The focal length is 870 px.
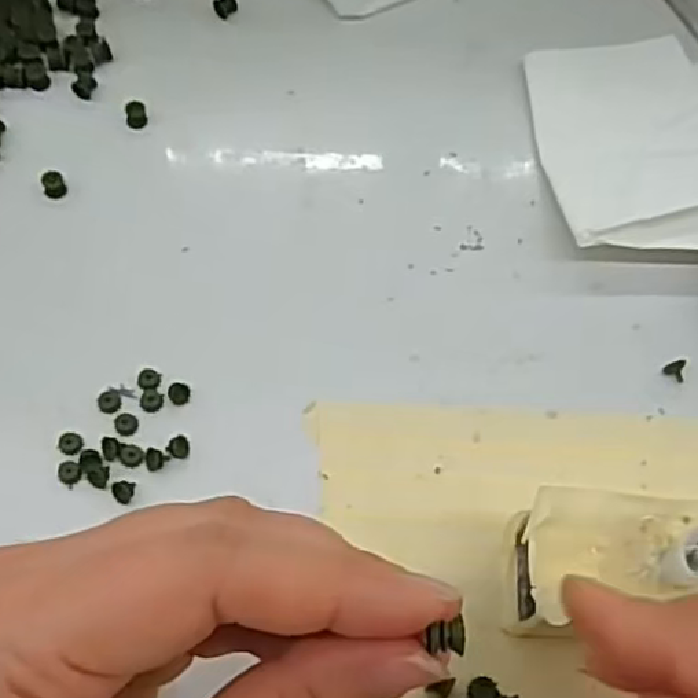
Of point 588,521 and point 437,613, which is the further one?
point 588,521

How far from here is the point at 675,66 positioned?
0.33m

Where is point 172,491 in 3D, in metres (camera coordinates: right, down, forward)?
(-0.054, 0.043, 0.262)

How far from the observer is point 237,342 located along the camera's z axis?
28.6 centimetres

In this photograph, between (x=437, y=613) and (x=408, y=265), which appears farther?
(x=408, y=265)

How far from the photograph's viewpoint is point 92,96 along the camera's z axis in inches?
12.67

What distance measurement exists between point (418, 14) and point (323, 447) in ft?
0.58

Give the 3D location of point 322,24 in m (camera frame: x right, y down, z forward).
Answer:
(-0.010, -0.121, 0.343)

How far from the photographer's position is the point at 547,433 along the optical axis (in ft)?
0.91

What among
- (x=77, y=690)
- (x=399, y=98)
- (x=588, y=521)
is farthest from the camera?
(x=399, y=98)

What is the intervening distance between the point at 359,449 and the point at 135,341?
8.1 cm

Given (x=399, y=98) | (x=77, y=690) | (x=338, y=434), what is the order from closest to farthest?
(x=77, y=690) < (x=338, y=434) < (x=399, y=98)

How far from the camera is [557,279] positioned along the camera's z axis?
30.3cm

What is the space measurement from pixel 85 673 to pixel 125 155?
21.8 cm

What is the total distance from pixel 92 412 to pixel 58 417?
0.01 metres

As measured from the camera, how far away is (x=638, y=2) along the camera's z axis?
0.35 metres

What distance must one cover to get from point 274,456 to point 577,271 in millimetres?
123

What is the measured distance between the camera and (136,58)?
33.2 centimetres

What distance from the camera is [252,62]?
13.26 inches

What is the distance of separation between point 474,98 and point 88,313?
0.526 ft

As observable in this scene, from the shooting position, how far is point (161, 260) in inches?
11.72

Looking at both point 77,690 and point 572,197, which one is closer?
point 77,690

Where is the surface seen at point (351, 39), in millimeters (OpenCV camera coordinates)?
(1, -114, 341)
